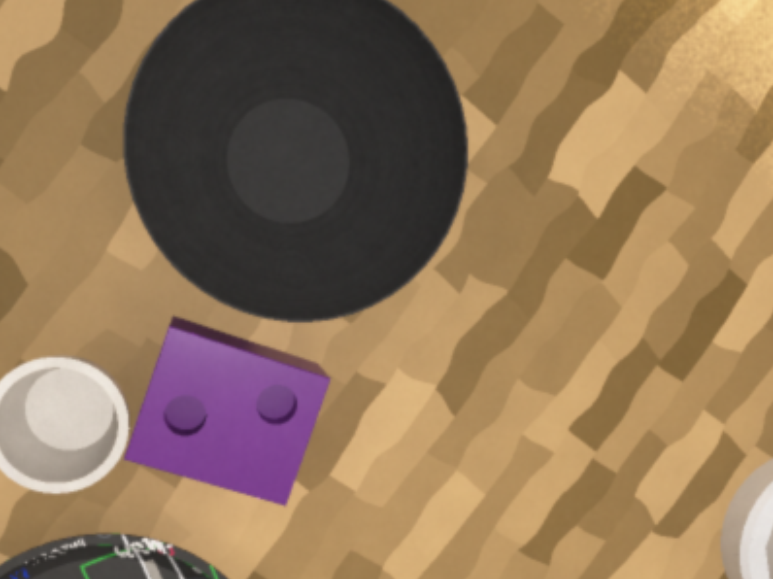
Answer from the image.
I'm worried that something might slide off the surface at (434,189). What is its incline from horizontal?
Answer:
61 deg
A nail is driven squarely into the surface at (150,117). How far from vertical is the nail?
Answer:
61 deg
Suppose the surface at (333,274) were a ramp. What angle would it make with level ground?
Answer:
53 deg
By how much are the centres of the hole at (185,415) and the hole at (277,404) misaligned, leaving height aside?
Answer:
3.6 cm
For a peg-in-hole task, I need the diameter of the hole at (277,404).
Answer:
1.6 cm
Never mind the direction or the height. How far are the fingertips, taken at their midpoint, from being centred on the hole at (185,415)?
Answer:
3.4 cm
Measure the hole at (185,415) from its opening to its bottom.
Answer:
1.2 cm
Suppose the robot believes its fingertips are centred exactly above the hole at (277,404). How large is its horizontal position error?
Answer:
2.2 cm
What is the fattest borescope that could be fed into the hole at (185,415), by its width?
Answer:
1.6 cm
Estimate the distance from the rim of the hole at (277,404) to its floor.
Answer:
1.2 cm
